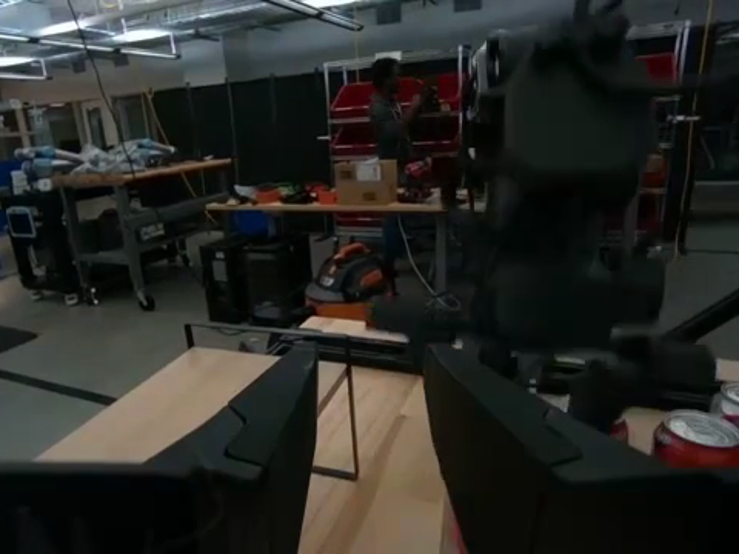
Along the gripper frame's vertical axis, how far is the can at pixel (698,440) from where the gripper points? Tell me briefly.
Move the gripper 8.2 inches down.
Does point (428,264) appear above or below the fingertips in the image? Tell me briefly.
In the image, point (428,264) is above the fingertips.
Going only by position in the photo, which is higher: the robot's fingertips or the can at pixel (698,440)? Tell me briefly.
The robot's fingertips are higher in the photo.
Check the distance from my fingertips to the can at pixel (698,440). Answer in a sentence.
The gap from the gripper tips to the can at pixel (698,440) is around 17.1 inches.
